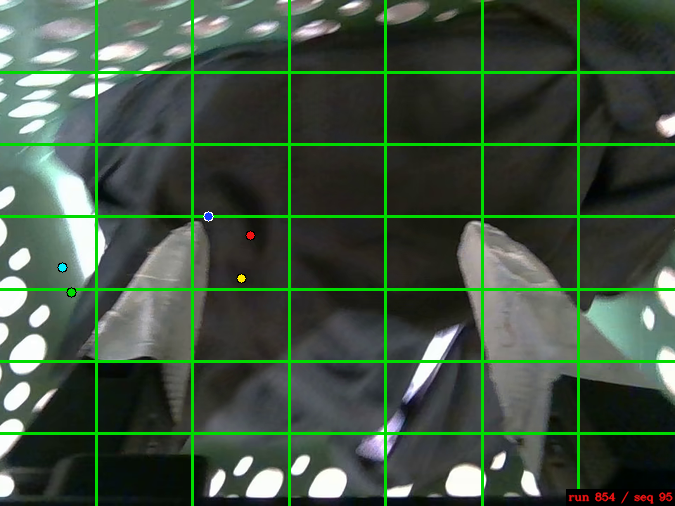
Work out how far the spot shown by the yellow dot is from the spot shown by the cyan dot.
Roughly 6 inches.
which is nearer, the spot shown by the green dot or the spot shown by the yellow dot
The spot shown by the yellow dot is closer to the camera.
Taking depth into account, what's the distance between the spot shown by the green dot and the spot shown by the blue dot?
Roughly 6 inches.
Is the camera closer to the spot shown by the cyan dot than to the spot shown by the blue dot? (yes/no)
no
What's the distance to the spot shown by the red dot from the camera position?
It's 7 inches away.
